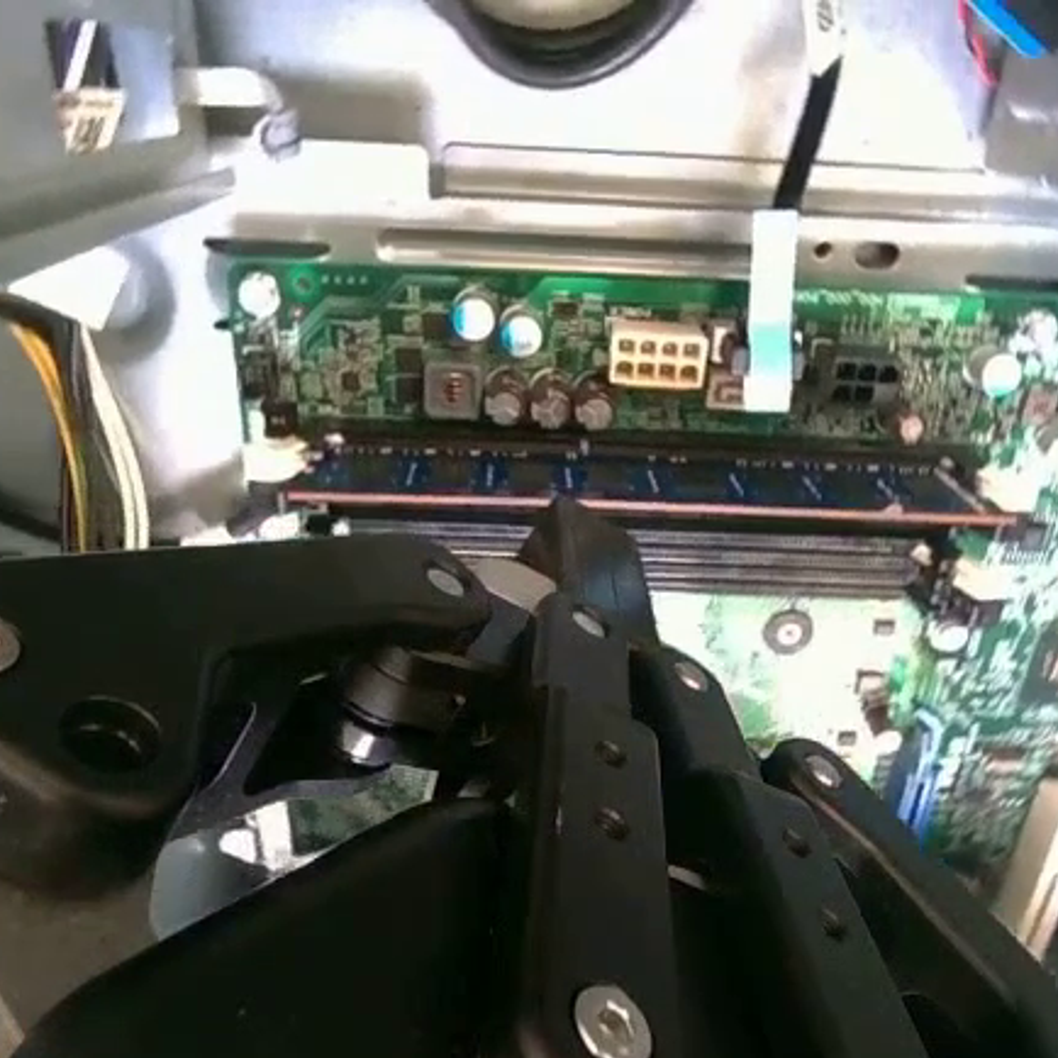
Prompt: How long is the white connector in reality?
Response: Around 19 millimeters

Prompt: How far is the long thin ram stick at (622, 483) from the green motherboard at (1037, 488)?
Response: Around 98 millimeters

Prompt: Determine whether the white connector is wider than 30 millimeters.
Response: No

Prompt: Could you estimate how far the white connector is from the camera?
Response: Around 186 millimeters

